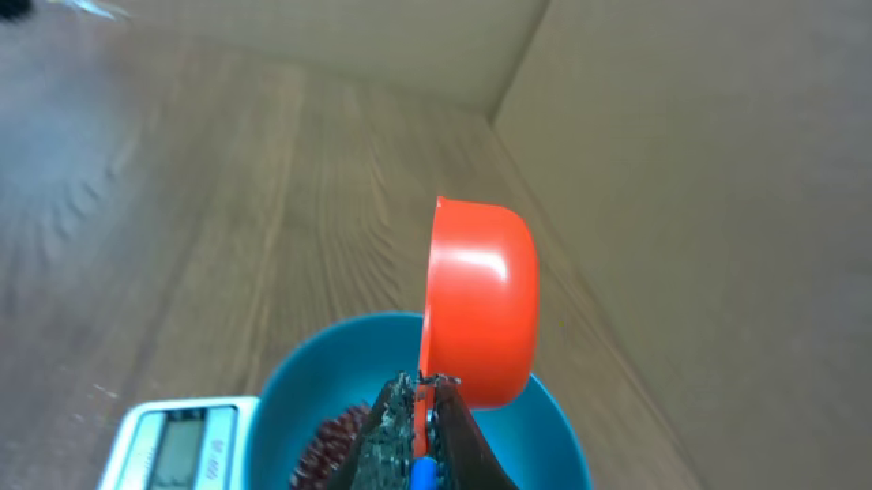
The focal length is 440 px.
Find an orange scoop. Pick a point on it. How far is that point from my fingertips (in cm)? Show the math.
Where the fingertips would meet: pixel (431, 405), depth ≈ 9.5 cm
Orange scoop: pixel (483, 271), depth ≈ 11.9 cm
Forward = object depth − fingertip depth = 11.9 − 9.5 = 2.4 cm
Right of the fingertips ≈ 1.4 cm
Down from the fingertips ≈ -2.7 cm
Total distance = √(forward² + right² + down²) = √(2.4² + 1.4² + (-2.7)²) = 3.9 cm
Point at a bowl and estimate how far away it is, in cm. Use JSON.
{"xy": [331, 376], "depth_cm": 26.1}
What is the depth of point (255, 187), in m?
0.497
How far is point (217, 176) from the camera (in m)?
0.491
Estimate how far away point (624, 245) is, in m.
0.506
